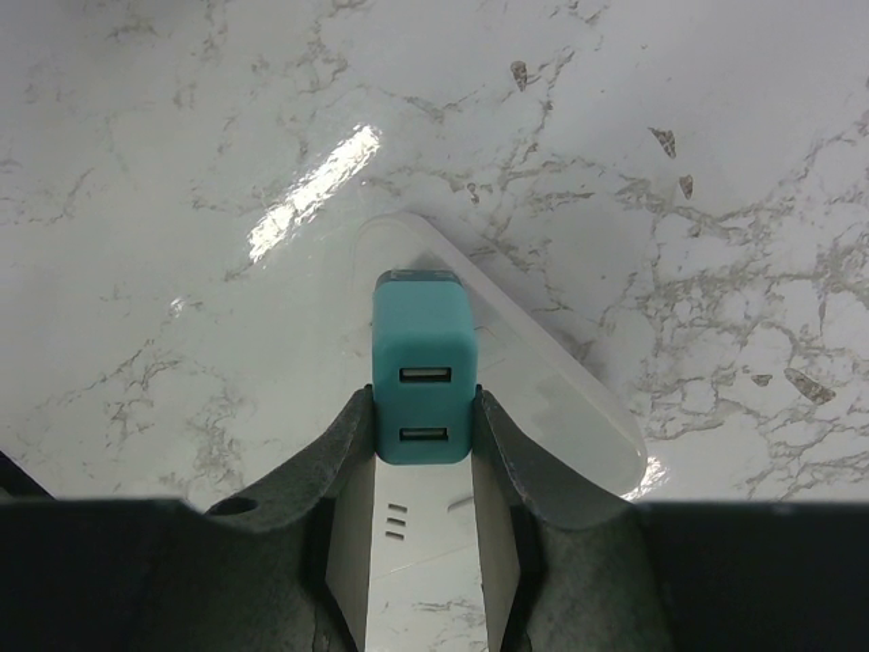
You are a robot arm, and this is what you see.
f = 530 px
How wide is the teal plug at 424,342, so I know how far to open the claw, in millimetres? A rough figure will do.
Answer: 25
